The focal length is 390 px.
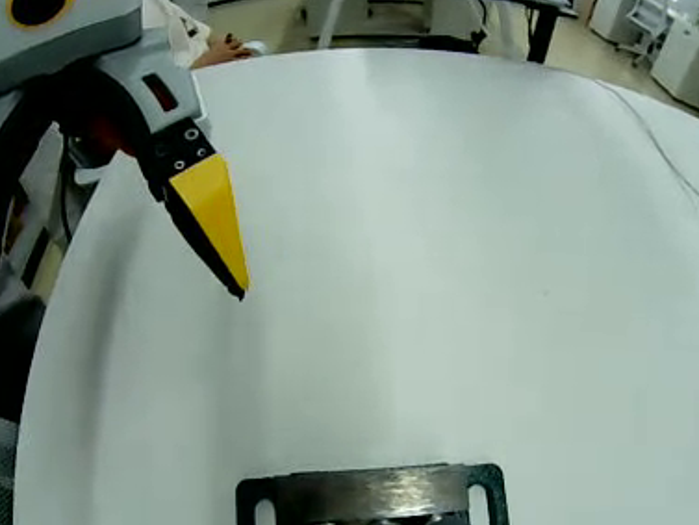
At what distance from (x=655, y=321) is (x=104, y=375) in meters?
0.389

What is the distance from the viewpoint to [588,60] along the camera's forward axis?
249.9 centimetres

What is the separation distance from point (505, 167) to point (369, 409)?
23.8 centimetres

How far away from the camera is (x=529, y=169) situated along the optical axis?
1.049 ft

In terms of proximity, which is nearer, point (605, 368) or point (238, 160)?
point (605, 368)

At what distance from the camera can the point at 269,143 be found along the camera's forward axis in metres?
0.342

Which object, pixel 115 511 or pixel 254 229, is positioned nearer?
pixel 115 511

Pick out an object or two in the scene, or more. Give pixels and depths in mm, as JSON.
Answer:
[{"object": "vise", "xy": [260, 524], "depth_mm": 160}]

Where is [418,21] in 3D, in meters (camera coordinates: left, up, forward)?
(-0.446, 1.808, 2.476)

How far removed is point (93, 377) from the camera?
0.696 ft

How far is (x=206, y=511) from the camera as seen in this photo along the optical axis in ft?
0.540

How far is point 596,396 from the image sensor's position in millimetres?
196

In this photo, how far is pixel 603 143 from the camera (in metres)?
0.361

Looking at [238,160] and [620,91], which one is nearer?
[238,160]

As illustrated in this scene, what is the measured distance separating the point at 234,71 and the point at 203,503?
1.563 ft

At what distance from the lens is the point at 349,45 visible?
7.749 ft

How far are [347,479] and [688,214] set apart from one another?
42.5cm

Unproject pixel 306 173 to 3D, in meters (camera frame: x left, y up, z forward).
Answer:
(0.034, 0.073, 0.313)
